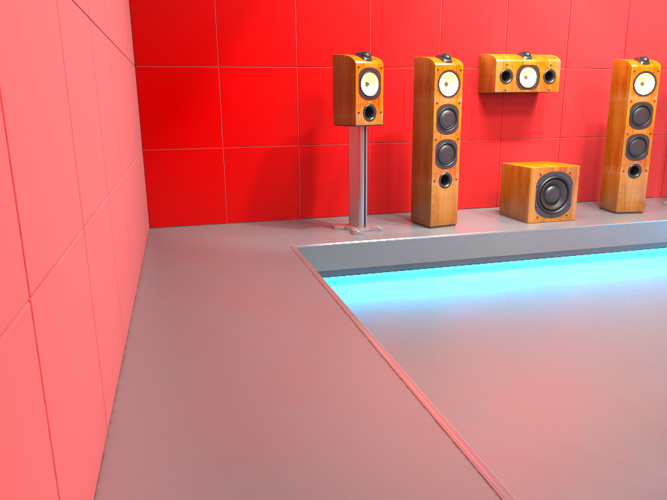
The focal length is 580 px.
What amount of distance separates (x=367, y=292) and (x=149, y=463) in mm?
2034

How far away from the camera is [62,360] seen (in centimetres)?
96

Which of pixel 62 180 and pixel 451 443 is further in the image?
pixel 451 443

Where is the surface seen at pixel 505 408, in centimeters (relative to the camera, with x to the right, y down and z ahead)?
(59, 54, 196)

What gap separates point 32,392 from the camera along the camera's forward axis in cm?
77

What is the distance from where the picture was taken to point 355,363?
1.74 metres

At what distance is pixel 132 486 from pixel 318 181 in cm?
294

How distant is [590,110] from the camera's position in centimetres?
437

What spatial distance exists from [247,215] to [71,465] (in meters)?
2.97

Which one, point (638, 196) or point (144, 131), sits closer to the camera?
point (144, 131)

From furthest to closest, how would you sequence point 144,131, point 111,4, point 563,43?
point 563,43, point 144,131, point 111,4

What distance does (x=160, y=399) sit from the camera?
1539 millimetres

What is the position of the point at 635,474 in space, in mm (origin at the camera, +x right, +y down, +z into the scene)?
(840, 624, 1607)

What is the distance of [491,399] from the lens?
2023mm

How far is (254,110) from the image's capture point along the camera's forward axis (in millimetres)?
3726

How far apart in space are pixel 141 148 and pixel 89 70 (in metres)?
2.08

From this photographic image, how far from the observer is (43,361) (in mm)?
842

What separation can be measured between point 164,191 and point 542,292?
237cm

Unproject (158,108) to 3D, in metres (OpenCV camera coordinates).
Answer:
(-1.08, -0.88, 3.57)

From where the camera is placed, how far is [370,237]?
340cm

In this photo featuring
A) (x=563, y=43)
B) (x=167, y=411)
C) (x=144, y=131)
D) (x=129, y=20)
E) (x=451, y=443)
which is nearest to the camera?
(x=451, y=443)

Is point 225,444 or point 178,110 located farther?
point 178,110

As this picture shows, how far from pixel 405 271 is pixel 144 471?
2533mm
